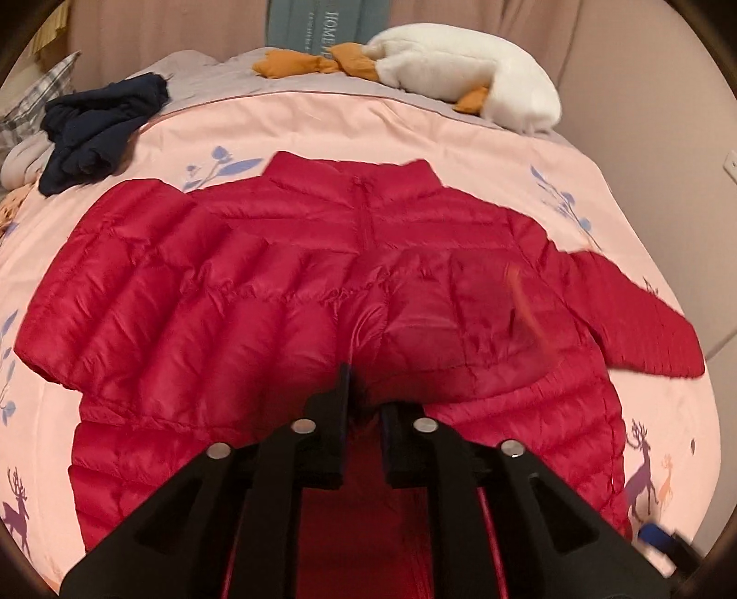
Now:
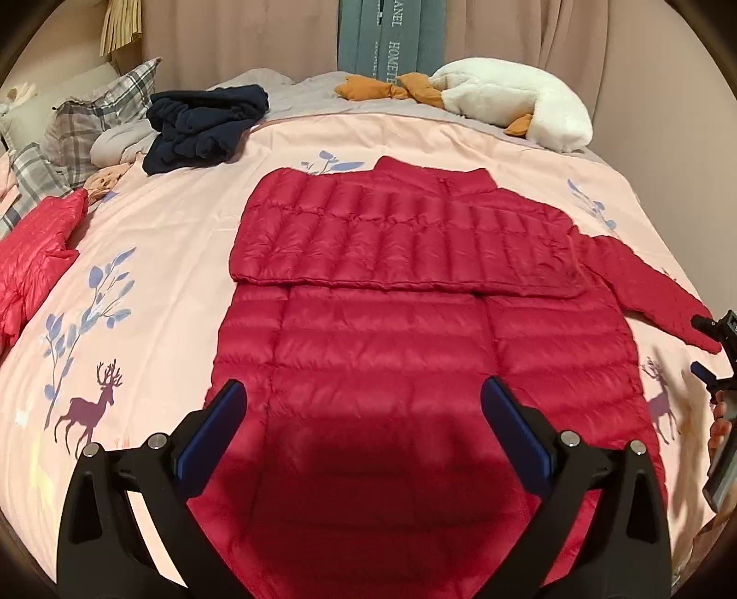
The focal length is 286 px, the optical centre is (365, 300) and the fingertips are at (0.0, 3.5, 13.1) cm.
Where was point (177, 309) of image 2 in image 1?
[44, 409]
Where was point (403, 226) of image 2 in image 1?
[265, 306]
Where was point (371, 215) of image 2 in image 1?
[216, 278]
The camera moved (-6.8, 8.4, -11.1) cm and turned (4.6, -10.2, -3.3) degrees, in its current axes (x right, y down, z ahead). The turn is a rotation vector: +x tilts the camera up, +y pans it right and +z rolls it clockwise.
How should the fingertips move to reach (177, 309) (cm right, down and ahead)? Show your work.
Match in image 1: (44, 409)
Lens distortion: too large to triangulate
Depth by eye ≈ 26.4 cm
Right of the camera ≈ -20.7 cm
Down from the camera ≈ 1.0 cm
Offset = (right, down, depth) - fingertips = (-20.7, 1.0, 26.4) - (0.0, 3.5, 13.1) = (-20.7, -2.5, 13.3) cm
If I closed now, would that point be between the fingertips? no
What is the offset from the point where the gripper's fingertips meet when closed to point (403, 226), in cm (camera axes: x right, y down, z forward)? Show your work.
Match in image 1: (265, 306)
Lens distortion: small
Corrected for the turn = (265, 306) rotated by (-4.6, 10.2, 3.3) degrees = (318, 324)
Disparity in y = 324 - 226 = 98 px
Pixels from centre = 324 - 300 = 24 px
Depth = (focal length * move down - pixels from centre * move ahead) / disparity = (286 * 8.4 - 24 * (-11.1)) / 98 = (2402.4 - (-266.4)) / 98 = 2668.8 / 98 = 27.2 cm
Right of the camera ≈ 3.7 cm
Down from the camera ≈ -7.2 cm
Offset = (right, down, depth) - fingertips = (3.7, -7.2, 27.2) - (0.0, 3.5, 13.1) = (3.7, -10.7, 14.1) cm
If I closed now, would that point be between the fingertips? no
